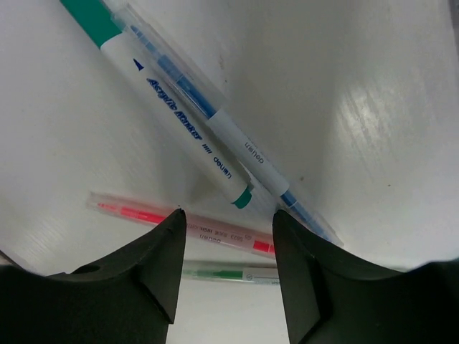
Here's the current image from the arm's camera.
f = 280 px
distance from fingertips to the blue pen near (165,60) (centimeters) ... 8
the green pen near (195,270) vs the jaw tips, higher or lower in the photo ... lower
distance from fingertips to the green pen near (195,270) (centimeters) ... 6
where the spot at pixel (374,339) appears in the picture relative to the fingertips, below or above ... below
